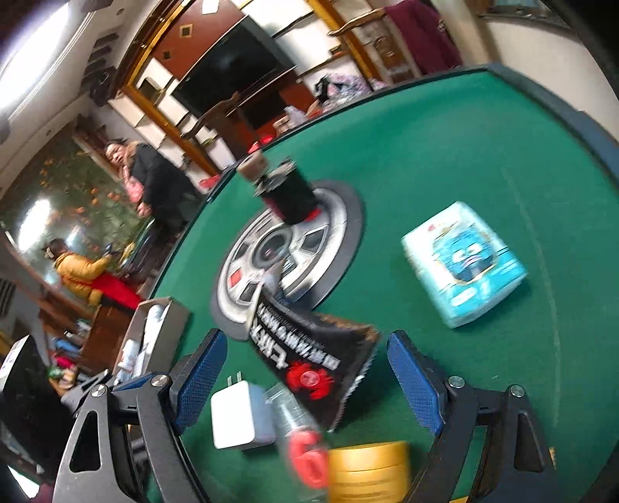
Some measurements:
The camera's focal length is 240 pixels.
Need to know the nearer one: the surface at (117,149) or the surface at (310,198).

The surface at (310,198).

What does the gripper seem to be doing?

Reaching for tabletop items

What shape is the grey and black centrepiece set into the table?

It is round, like a disc.

Range to the black snack bag located at (310,364)?

~129mm.

Give me the range from the camera to the surface at (412,104).

~310mm.

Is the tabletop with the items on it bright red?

No, the tabletop is green.

